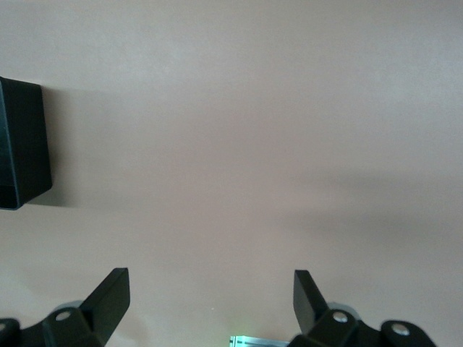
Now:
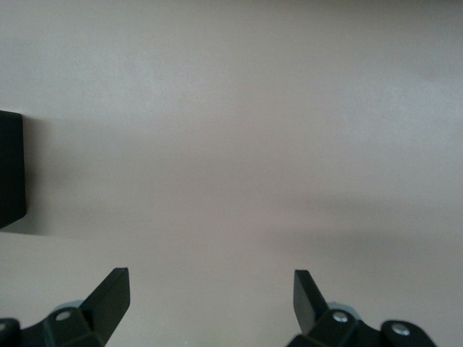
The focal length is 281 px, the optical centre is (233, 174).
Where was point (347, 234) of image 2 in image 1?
[377, 202]
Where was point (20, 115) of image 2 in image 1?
[39, 86]
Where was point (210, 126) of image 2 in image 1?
[233, 91]
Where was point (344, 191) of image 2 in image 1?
[375, 156]
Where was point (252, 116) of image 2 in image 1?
[277, 78]
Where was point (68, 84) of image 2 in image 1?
[84, 51]
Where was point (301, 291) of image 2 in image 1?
on the gripper
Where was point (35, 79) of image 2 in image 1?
[51, 47]
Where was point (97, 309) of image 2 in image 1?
on the gripper
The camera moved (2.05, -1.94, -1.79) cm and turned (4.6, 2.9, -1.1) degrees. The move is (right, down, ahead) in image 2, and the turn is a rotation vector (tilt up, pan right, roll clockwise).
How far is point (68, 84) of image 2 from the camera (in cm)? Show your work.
Same point in image 1: (84, 51)
Lens distortion: small
With the camera's turn undone = (84, 51) rotated by (-4.6, -2.9, 1.1) degrees = (73, 71)
Shift in y = 71 - 84 = -13 px
Pixels from centre = 71 - 174 = -103 px
Depth = (focal length * move down - pixels from centre * move ahead) / shift = (281 * (-1.94) - (-103) * (-1.79)) / (-13) = (-545.14 - 184.37) / (-13) = -729.51 / (-13) = 56.1 cm
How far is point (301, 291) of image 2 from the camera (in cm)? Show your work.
Same point in image 1: it moves with the camera, so can't triangulate
Depth ~ 13.2 cm
